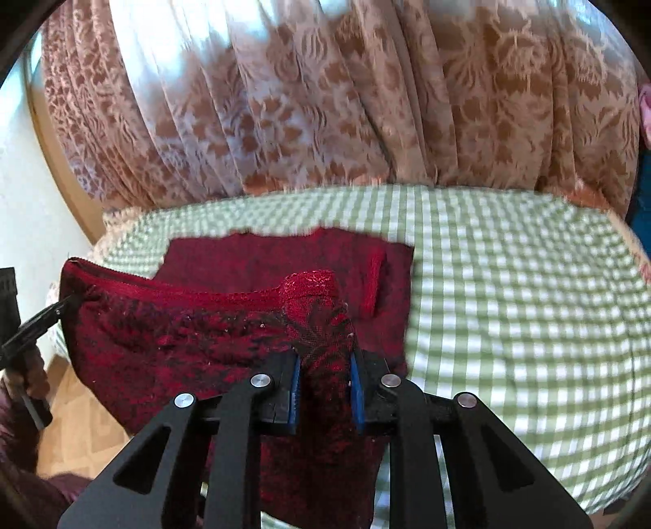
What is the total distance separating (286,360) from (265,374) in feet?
0.036

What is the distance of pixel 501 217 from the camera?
35.4 cm

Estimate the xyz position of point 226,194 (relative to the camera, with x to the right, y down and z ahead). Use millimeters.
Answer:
(-286, -223, 663)

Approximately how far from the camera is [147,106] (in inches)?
15.78

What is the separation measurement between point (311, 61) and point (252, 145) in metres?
0.261

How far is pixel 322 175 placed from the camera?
0.563 meters

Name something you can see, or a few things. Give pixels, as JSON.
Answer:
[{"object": "garment", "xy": [183, 338]}]

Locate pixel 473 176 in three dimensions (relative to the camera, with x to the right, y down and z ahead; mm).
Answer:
(316, -203, 443)

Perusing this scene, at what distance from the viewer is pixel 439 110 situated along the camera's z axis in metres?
0.322

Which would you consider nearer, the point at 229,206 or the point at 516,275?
the point at 516,275

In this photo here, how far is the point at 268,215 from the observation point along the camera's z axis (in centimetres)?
50.3

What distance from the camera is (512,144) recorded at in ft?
1.144

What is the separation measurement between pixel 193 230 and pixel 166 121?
301 mm

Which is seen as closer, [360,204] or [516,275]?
[516,275]

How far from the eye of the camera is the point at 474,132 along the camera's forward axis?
35.3 centimetres

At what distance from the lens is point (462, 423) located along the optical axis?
0.179ft

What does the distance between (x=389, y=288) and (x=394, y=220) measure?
175mm

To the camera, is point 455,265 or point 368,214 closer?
point 455,265
